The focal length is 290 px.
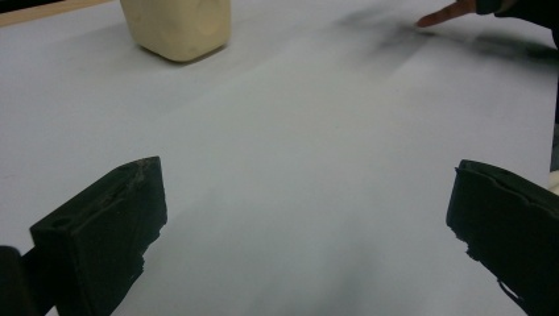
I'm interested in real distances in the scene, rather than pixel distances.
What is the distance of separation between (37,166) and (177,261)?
118 mm

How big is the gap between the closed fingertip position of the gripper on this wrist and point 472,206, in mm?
57

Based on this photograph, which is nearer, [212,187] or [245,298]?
[245,298]

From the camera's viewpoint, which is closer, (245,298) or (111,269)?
(111,269)

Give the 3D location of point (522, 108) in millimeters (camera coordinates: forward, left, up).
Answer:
(277, -238, 49)

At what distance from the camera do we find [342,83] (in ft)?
0.918

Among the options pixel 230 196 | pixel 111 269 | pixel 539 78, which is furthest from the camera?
pixel 539 78

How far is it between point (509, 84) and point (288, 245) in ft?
1.028

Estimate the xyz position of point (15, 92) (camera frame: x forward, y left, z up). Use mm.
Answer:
(229, 214, 53)

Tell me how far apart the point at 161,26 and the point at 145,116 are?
0.086 metres

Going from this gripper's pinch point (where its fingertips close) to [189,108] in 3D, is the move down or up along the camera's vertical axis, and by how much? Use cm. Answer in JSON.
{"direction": "up", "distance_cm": 4.8}

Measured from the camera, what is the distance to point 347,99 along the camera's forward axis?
262 millimetres

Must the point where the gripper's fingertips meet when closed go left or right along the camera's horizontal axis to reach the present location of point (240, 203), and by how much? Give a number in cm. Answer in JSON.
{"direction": "left", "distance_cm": 3.4}

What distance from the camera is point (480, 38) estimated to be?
0.387m

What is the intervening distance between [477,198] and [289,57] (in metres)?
0.266

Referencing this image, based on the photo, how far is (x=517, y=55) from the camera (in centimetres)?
36.0

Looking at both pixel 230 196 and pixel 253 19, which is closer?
pixel 230 196

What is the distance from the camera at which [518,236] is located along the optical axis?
6.6 cm

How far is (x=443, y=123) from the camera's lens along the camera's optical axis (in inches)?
9.85

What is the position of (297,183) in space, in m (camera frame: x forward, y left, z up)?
(0.190, -0.012, -0.017)

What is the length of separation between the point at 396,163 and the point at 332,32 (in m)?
0.224

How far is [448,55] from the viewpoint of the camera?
343 millimetres

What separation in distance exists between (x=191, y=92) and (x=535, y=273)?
24.4cm

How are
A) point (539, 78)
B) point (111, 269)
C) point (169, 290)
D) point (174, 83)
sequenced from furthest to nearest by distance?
point (539, 78) → point (174, 83) → point (169, 290) → point (111, 269)

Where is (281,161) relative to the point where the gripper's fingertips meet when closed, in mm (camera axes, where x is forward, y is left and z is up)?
(90, 8, 5)

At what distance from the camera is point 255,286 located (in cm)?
14.3

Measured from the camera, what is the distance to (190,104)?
0.238m
